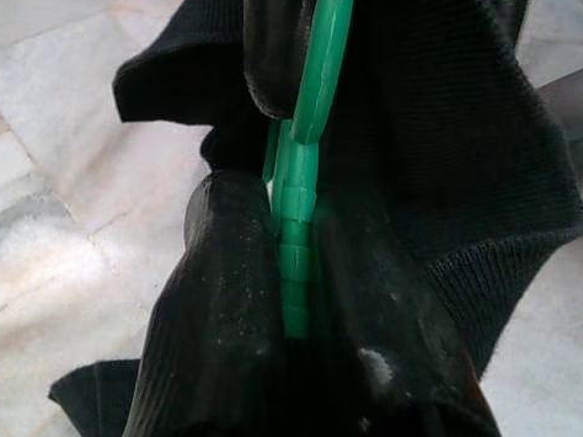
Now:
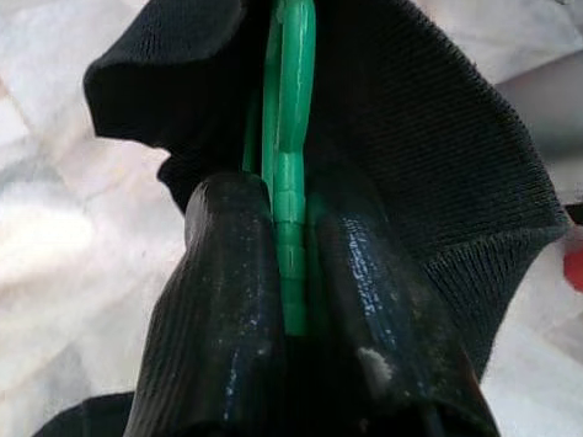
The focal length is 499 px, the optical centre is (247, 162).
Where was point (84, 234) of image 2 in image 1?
[94, 268]
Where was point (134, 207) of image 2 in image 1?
[144, 236]
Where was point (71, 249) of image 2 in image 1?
[83, 284]
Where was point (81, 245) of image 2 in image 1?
[92, 280]
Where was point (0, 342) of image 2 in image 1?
[16, 387]
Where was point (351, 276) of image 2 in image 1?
on the gripper
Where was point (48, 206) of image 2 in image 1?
[57, 241]
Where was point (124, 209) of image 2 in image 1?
[134, 240]
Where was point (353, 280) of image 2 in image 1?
on the gripper
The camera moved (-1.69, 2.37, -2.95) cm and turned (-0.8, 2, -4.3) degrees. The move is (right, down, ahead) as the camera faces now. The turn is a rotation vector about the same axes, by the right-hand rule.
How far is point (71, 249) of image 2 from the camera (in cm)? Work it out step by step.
Same point in image 1: (83, 284)
Lens distortion: small
With the camera's turn undone = (83, 284) rotated by (0.8, -2, 4.3) degrees = (55, 265)
Shift in x = 55 - 71 = -16 px
Pixels from centre = 55 - 247 = -192 px
Depth = (focal length * move right - pixels from centre * move ahead) / shift = (499 * (-1.69) - (-192) * (-2.95)) / (-16) = (-843.31 - 566.4) / (-16) = -1409.71 / (-16) = 88.1 cm
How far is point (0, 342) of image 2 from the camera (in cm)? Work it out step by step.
Same point in image 1: (16, 387)
Lens distortion: small
With the camera's turn undone = (16, 387) rotated by (0.8, -2, 4.3) degrees = (-20, 364)
Shift in y = 364 - 342 = 22 px
Pixels from centre = 364 - 162 = 202 px
Depth = (focal length * move down - pixels from centre * move ahead) / shift = (499 * 2.37 - 202 * (-2.95)) / 22 = (1182.63 - (-595.9)) / 22 = 1778.53 / 22 = 80.8 cm
